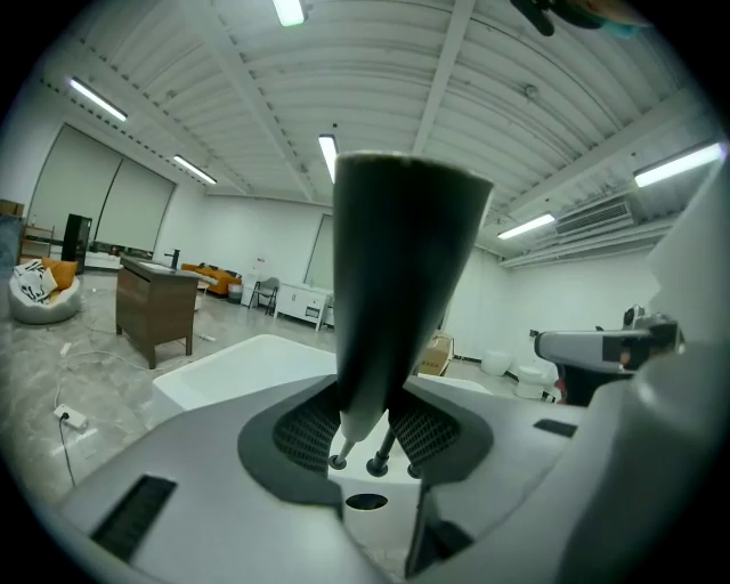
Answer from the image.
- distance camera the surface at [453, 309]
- The surface at [453, 309] lies at roughly 3.85 metres from the camera.
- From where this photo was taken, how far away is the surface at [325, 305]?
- The estimated depth of the surface at [325, 305] from the camera is 3.44 metres.
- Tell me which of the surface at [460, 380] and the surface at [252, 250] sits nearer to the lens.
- For the surface at [460, 380] versus the surface at [252, 250], closer to the camera is the surface at [460, 380].
